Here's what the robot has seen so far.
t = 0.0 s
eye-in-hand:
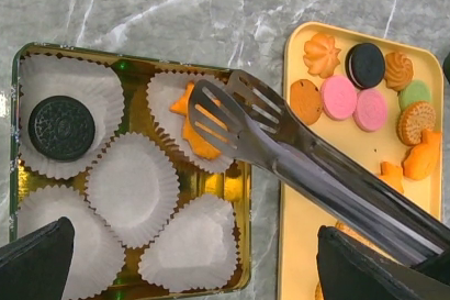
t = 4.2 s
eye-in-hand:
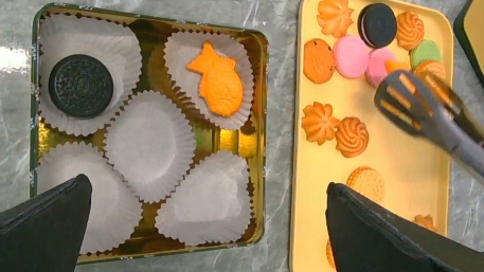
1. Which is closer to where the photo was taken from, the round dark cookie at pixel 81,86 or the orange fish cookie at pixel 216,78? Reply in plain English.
Of the round dark cookie at pixel 81,86 and the orange fish cookie at pixel 216,78, the camera is closer to the round dark cookie.
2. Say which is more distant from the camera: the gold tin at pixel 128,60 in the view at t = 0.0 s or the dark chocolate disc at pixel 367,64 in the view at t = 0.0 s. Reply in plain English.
Between the dark chocolate disc at pixel 367,64 in the view at t = 0.0 s and the gold tin at pixel 128,60 in the view at t = 0.0 s, the one that lies farther from the camera is the dark chocolate disc.
